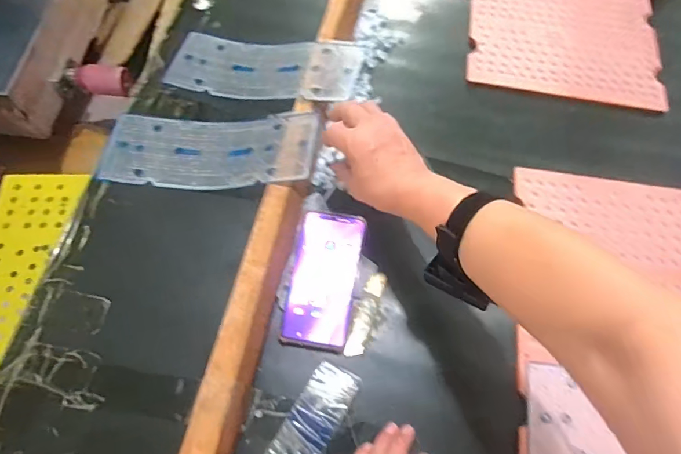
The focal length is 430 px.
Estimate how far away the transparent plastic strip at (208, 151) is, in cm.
54.8
